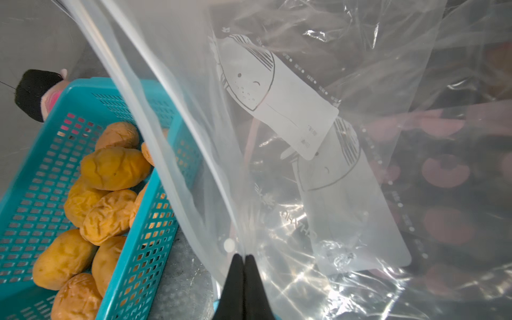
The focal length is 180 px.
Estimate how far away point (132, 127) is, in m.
0.318
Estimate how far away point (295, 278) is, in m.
0.202
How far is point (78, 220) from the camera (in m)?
0.283
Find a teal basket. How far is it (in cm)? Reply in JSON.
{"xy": [89, 107], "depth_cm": 31.0}
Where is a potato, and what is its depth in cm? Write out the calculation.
Location: (116, 167)
Endpoints: (112, 147), (119, 189)
Size in the image = √((119 - 112)² + (189 - 147)²) = 43 px
True size ≈ 6.0 cm
Depth = focal length × true size / size in the image = 180 × 6.0 / 43 = 25.1 cm
